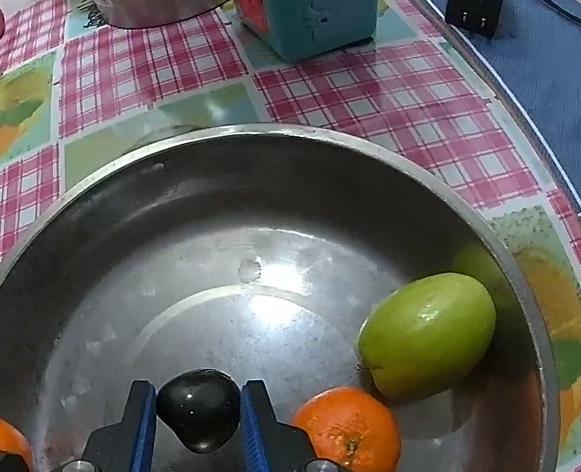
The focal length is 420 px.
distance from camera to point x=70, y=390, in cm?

About 15.4 centimetres

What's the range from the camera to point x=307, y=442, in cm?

About 9.2 centimetres

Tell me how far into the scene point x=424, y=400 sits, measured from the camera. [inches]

About 5.8 inches

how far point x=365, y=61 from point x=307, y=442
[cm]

About 21.6 centimetres

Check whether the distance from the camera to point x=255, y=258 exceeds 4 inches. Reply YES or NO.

YES

